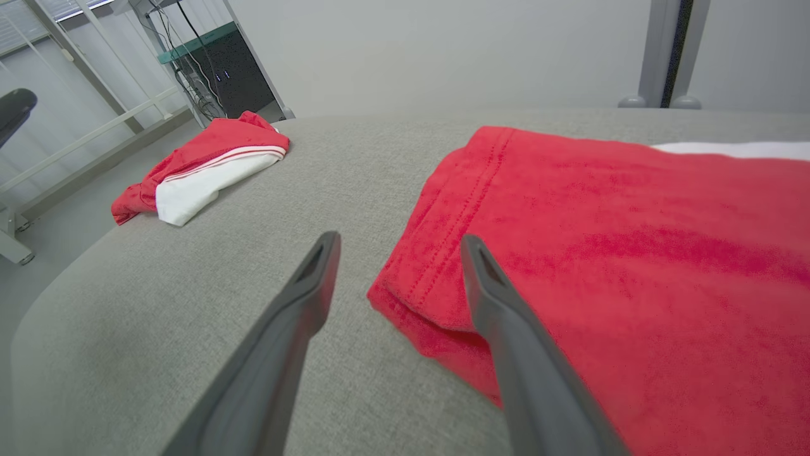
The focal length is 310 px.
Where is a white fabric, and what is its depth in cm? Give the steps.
Location: (186, 190)
Edges: (157, 212), (255, 146)
Size in the image = sqrt((255 - 157)^2 + (212 - 146)^2) = 118 px
Actual size: about 13.1 cm
Depth = focal length * actual size / size in the image = 310 * 13.1 / 118 = 34.4 cm
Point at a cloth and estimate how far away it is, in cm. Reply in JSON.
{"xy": [240, 144], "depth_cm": 38.6}
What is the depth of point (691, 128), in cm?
22.2
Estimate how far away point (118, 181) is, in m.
2.012
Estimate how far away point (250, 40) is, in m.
0.911
